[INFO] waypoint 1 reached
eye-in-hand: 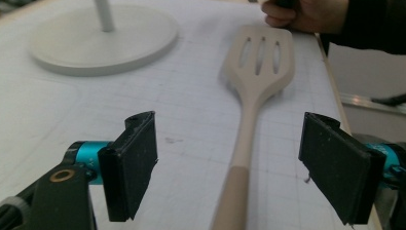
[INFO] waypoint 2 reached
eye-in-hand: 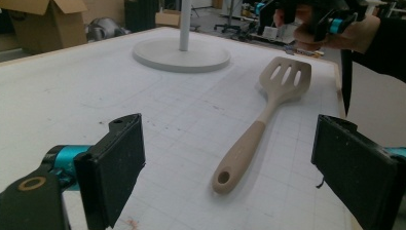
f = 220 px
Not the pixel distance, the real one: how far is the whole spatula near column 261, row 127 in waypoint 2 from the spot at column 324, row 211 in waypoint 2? 10.6 cm
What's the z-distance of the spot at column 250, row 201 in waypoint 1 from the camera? 16.5 cm
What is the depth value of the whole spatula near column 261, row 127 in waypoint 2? 25.8 cm
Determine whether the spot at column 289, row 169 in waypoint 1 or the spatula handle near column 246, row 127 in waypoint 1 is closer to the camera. the spot at column 289, row 169 in waypoint 1
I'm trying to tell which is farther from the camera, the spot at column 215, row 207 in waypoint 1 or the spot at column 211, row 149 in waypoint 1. the spot at column 211, row 149 in waypoint 1
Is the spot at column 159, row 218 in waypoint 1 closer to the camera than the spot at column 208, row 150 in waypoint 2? yes
